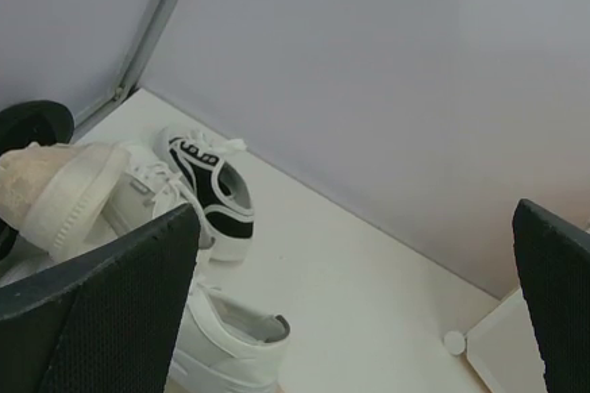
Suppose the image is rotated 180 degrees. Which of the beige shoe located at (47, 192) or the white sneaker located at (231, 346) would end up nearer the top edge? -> The white sneaker.
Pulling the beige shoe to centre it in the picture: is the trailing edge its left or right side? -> Left.
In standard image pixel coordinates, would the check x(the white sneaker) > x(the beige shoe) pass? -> Yes.
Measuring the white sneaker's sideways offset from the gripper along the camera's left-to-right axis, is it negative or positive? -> Negative.
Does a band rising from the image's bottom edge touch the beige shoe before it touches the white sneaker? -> No.
